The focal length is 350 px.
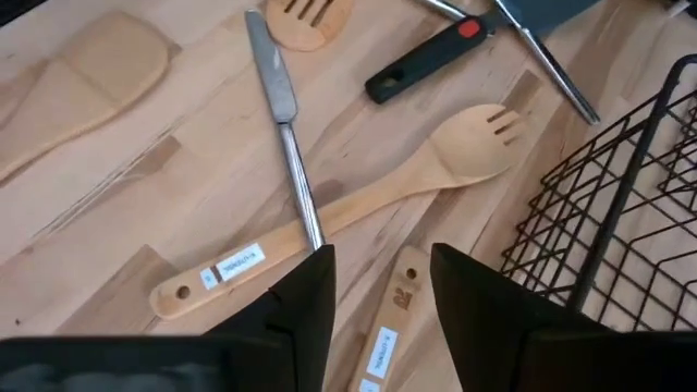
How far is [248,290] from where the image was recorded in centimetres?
22.4

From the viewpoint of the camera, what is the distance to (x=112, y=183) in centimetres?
22.3

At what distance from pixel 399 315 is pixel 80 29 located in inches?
11.79

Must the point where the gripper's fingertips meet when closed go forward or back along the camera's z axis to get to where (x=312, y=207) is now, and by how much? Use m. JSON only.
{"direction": "forward", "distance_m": 0.130}

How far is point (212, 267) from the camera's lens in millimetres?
217

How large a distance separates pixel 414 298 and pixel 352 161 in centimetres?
10.8

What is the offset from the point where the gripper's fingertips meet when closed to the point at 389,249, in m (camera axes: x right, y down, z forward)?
(0.014, 0.020, 0.142)

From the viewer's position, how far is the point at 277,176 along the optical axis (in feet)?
0.819

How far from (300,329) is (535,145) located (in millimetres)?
300

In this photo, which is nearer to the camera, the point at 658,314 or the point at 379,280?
the point at 379,280

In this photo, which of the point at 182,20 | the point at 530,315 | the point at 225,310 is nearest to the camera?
the point at 530,315

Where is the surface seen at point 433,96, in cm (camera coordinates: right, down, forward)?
(6.6, -8.4, 29.6)

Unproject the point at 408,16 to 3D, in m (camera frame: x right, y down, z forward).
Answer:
(0.048, -0.161, 0.315)

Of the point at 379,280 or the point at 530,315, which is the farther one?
the point at 379,280

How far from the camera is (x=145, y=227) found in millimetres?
221

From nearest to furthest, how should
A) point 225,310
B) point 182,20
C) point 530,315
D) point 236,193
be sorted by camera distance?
point 530,315 < point 225,310 < point 236,193 < point 182,20

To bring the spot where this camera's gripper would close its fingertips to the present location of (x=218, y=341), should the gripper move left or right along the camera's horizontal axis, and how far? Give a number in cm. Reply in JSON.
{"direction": "left", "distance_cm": 2.4}

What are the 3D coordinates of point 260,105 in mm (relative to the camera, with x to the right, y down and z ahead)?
(-71, -68, 263)

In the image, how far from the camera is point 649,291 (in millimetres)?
282

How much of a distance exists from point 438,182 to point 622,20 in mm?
306

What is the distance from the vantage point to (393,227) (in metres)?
0.256

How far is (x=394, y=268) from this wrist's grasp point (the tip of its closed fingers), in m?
0.139

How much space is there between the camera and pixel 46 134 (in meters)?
0.220

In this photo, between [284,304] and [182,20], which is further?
[182,20]

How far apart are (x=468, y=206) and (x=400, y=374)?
0.130 meters

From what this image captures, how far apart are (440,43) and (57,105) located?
0.904ft

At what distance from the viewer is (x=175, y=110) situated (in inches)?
9.71
